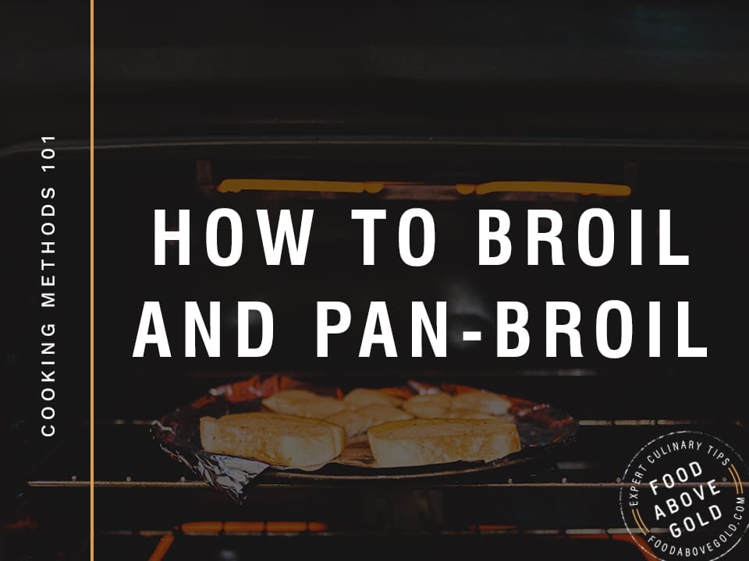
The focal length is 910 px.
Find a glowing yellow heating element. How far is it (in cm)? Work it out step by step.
Pixel: (379, 185)
Opposite edges: (220, 185), (629, 188)
Span in the image = sqrt((629 - 220)**2 + (188 - 185)**2) = 409 px
Real span ~ 29.5 cm
Distance from the camera = focal length * real span / span in the image = 910 * 29.5 / 409 = 65.6 cm
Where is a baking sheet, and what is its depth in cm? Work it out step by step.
Pixel: (354, 456)
Opposite edges: (154, 437), (576, 431)
Span in the image = sqrt((576 - 154)**2 + (437 - 431)**2) = 422 px
Real span ~ 33.9 cm
Distance from the camera = focal length * real span / span in the image = 910 * 33.9 / 422 = 73.1 cm
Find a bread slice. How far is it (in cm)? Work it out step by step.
Pixel: (441, 442)
Opposite edges: (370, 445), (520, 439)
Span in the image = sqrt((520 - 370)**2 + (445 - 439)**2) = 150 px
Real span ~ 11.3 cm
Distance from the camera = focal length * real span / span in the image = 910 * 11.3 / 150 = 68.6 cm
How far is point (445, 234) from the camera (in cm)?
83.9
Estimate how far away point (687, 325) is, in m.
0.781
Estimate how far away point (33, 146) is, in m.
0.567
